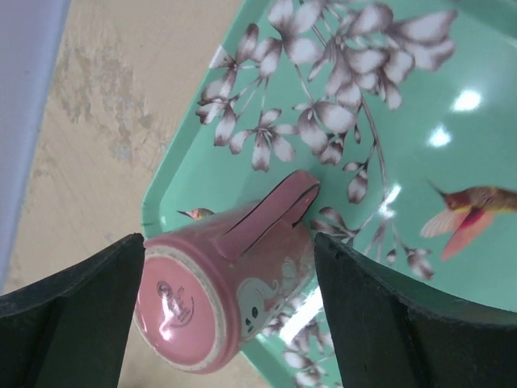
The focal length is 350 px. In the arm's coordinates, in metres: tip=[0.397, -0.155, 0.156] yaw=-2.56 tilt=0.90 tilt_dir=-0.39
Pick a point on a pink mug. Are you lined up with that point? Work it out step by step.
Pink mug: pixel (229, 266)
Where the gripper would land if lowered vertically: (334, 217)
Error right in the image ≈ -0.022 m
Error up in the image ≈ -0.014 m
Image right, in the arm's axes = (cos(yaw), sin(yaw)) = (cos(-2.56), sin(-2.56)) = (-0.836, -0.549)
Image up, in the arm's axes = (-sin(yaw), cos(yaw)) = (0.549, -0.836)
Move = error right × image right + error up × image up = -0.022 × (-0.836, -0.549) + (-0.014) × (0.549, -0.836) = (0.011, 0.024) m
New position = tip + move = (0.397, -0.155) + (0.011, 0.024) = (0.408, -0.131) m
Length of the move = √(0.011² + 0.024²) = 0.026 m
Lined up (within 0.02 m)? 0.026 ≥ 0.02, so no
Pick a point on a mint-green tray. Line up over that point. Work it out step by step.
Mint-green tray: pixel (451, 135)
Where the gripper would land if lowered vertically: (334, 217)
Error right in the image ≈ 0.071 m
Error up in the image ≈ 0.057 m
Image right, in the arm's axes = (cos(yaw), sin(yaw)) = (cos(-2.56), sin(-2.56)) = (-0.836, -0.549)
Image up, in the arm's axes = (-sin(yaw), cos(yaw)) = (0.549, -0.836)
Move = error right × image right + error up × image up = 0.071 × (-0.836, -0.549) + 0.057 × (0.549, -0.836) = (-0.028, -0.087) m
New position = tip + move = (0.397, -0.155) + (-0.028, -0.087) = (0.369, -0.242) m
Length of the move = √((-0.028)² + (-0.087)²) = 0.091 m
Lined up before the move (within 0.02 m)? 0.091 ≥ 0.02, so no
